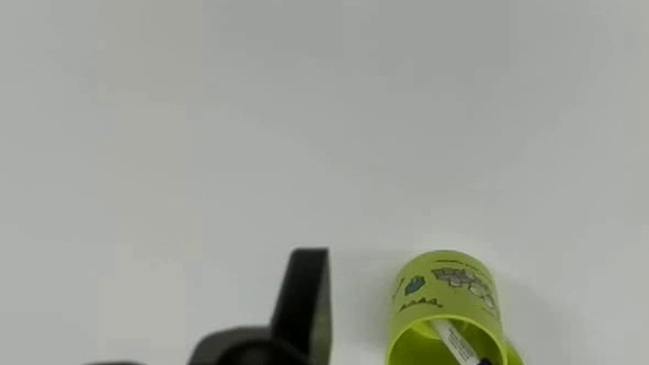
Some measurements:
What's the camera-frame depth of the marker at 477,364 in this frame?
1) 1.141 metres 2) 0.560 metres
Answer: 2) 0.560 metres
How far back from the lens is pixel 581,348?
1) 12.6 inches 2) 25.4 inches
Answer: 2) 25.4 inches
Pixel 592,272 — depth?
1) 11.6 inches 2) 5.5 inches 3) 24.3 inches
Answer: 3) 24.3 inches
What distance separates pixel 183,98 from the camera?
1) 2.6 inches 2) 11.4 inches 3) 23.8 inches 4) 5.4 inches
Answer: 3) 23.8 inches
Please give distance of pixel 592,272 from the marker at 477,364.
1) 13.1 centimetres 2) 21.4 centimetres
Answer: 1) 13.1 centimetres
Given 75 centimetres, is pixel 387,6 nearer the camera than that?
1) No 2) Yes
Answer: 2) Yes
